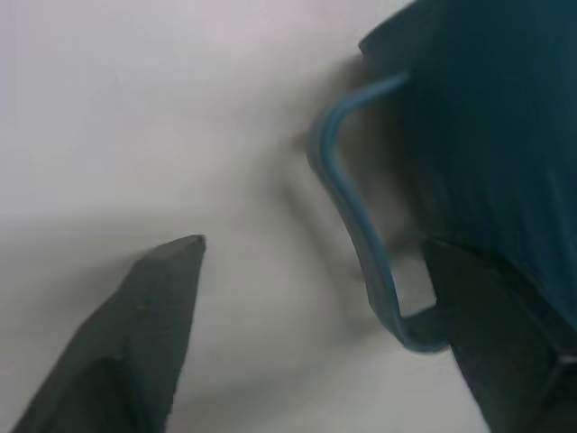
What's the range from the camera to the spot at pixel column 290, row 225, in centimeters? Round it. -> roughly 12 cm
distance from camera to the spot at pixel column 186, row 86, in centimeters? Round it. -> roughly 11 cm
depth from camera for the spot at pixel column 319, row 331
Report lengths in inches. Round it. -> roughly 5 in
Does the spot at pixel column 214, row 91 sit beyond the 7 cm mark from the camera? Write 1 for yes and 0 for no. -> 1
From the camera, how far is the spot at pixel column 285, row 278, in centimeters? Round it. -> roughly 12 cm
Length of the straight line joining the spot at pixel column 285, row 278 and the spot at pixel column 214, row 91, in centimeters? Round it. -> roughly 6 cm
